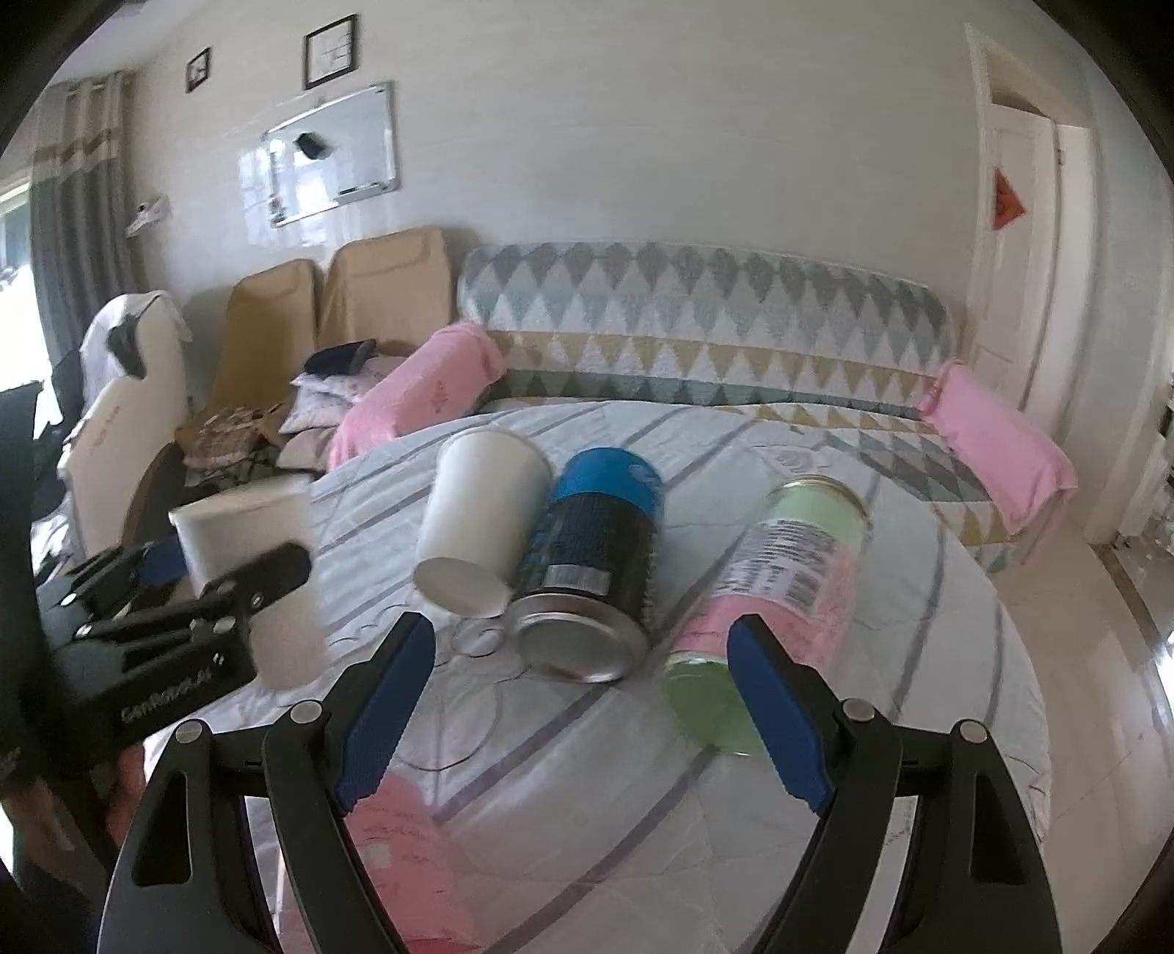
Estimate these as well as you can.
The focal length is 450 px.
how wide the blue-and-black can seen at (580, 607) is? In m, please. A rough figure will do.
About 0.06 m

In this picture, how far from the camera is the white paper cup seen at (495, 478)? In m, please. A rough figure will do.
About 0.24 m

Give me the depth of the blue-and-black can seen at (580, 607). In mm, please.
About 171 mm

